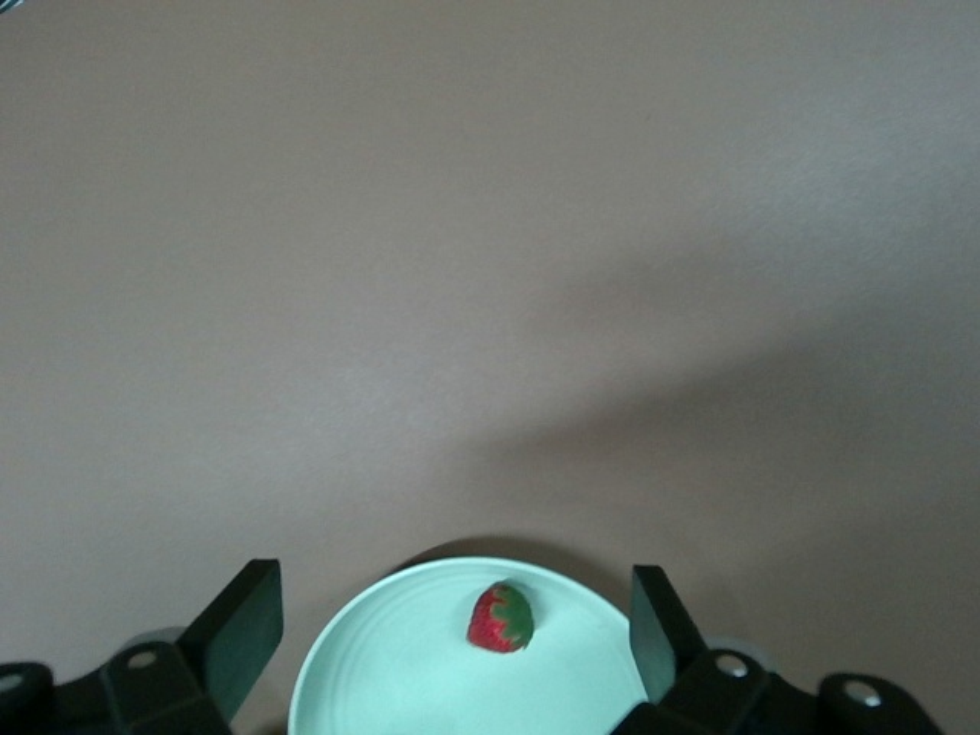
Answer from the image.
Operator: Planning a pinch grasp on the single strawberry: how wide is it? Round it.
Robot: 0.03m
Operator: What's the camera's distance to the single strawberry? Round it.
Robot: 0.28m
Operator: how far is it the single strawberry near (503, 617) to the pale mint-green plate near (383, 683)
Round it.
Robot: 0.09m
